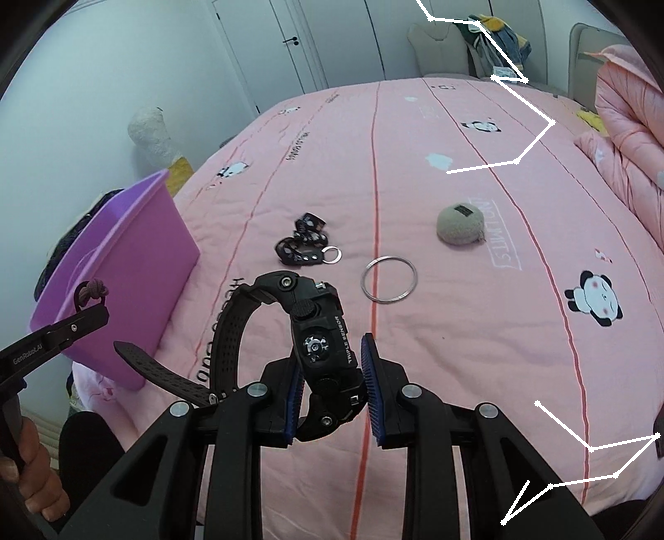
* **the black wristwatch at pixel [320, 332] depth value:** 7.9 centimetres
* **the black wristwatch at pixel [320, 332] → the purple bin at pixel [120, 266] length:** 34.6 centimetres
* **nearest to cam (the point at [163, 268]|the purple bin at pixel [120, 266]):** the purple bin at pixel [120, 266]
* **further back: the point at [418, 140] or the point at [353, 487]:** the point at [418, 140]
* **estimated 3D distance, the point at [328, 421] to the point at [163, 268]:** 40.5 centimetres
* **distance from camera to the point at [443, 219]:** 32.2 centimetres
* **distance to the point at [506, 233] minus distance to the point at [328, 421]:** 23.9 centimetres
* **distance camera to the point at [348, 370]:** 7.7 centimetres
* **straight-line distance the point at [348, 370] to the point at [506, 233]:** 36.6 centimetres
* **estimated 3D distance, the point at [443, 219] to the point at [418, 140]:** 36.3 centimetres
